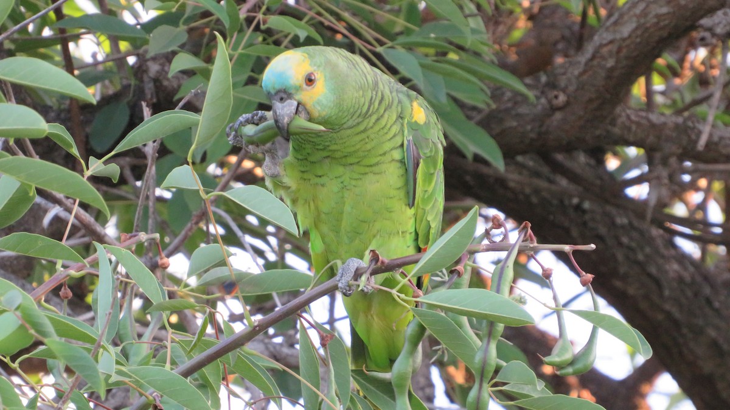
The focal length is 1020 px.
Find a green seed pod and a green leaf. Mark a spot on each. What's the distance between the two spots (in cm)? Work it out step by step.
Green seed pod: at (586, 350), depth ≈ 97.5 cm
Green leaf: at (215, 100), depth ≈ 91.4 cm
Difference in the image plane ≈ 41.5 cm
Depth difference = 97.5 − 91.4 = 6.1 cm
Distance = √(difference in the image plane² + depth difference²) = √(41.5² + 6.1²) = 41.9 cm
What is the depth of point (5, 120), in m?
0.832
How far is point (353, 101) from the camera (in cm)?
139.3
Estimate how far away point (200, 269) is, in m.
1.080
